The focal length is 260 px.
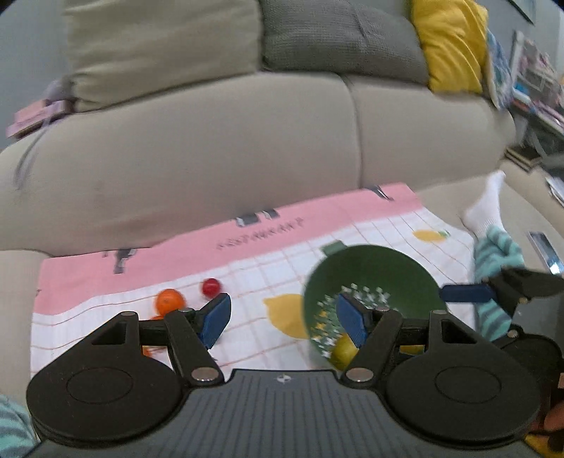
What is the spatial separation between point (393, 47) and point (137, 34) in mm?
590

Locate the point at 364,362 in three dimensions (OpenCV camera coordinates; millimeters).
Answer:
(23, 36, 66)

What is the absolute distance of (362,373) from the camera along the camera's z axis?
0.061m

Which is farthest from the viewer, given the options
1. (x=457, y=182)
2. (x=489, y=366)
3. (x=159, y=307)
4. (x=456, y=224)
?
(x=457, y=182)

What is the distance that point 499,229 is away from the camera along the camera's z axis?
0.390 meters

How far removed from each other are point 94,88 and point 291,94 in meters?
0.412

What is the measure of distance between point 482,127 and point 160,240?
3.483 feet

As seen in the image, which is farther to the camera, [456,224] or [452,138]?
[452,138]

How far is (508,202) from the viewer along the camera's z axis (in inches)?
24.62

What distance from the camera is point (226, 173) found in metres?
0.492

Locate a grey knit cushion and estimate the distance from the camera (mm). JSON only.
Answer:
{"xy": [338, 35], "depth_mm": 464}

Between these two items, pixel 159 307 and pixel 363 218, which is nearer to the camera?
pixel 159 307

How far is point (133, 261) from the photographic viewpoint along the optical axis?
1.389ft

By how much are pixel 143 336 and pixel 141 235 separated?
0.456 metres

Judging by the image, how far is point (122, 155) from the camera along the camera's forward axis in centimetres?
41.3

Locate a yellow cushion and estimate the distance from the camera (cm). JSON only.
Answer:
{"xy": [451, 46], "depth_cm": 51.2}

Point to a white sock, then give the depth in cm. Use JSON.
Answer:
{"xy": [486, 208], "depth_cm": 48.6}

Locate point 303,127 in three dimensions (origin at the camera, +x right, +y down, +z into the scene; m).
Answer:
(0.042, -0.224, 0.514)

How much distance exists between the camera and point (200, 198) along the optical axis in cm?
49.2

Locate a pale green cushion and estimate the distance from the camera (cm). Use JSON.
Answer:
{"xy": [162, 46], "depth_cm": 36.6}

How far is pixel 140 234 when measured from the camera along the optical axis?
1.559 feet
